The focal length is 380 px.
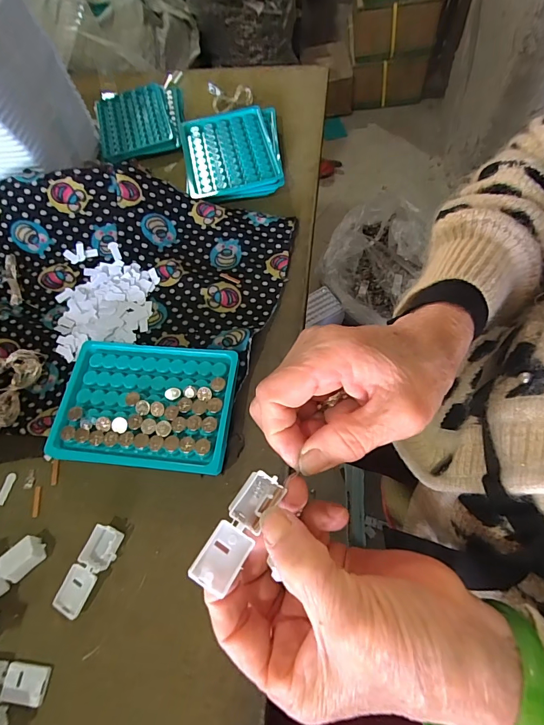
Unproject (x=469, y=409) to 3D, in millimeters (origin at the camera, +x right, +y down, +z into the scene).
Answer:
(152, 37, 293)

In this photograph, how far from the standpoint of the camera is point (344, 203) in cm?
142.2

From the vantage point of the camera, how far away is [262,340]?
329mm

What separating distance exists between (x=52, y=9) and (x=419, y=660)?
181.6 centimetres

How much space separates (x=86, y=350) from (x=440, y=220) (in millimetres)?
298

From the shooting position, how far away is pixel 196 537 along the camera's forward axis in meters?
0.265

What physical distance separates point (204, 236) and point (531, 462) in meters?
0.318

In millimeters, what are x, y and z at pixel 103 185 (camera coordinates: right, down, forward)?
(-154, -162, 347)

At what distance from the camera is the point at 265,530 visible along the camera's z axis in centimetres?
17.6

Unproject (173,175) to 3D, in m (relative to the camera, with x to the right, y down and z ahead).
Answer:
(-0.113, -0.215, 0.438)

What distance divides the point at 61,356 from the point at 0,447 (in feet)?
0.281

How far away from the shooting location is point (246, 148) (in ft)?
1.359

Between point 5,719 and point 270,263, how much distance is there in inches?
14.64

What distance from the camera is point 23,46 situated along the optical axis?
342 mm

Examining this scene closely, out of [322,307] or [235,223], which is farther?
[322,307]

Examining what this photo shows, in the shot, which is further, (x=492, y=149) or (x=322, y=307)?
(x=492, y=149)

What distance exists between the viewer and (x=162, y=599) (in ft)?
0.822

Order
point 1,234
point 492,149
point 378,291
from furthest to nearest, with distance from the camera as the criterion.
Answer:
point 492,149, point 378,291, point 1,234

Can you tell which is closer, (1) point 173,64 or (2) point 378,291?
(2) point 378,291

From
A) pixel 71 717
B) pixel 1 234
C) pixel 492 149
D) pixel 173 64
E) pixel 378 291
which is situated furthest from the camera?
pixel 173 64

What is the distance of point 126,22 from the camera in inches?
49.22

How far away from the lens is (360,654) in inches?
5.77

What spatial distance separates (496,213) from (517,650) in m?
0.246
